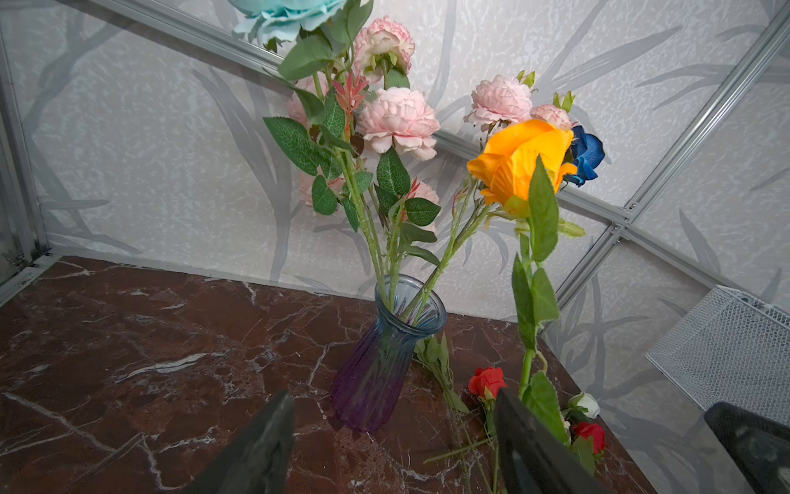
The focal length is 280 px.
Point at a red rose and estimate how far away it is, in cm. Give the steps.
Position in the image: (489, 378)
Edges: (468, 383), (504, 382)
Size in pixels = sqrt((504 - 468)^2 + (383 - 382)^2) = 36 px
Physical size ≈ 6.9 cm
Distance from the camera = focal length * physical size / size in pixels = 280 * 6.9 / 36 = 53.7 cm
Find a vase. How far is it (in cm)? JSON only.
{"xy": [368, 379], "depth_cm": 38.3}
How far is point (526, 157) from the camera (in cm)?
19.7
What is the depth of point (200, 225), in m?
0.54
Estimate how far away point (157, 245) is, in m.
0.54
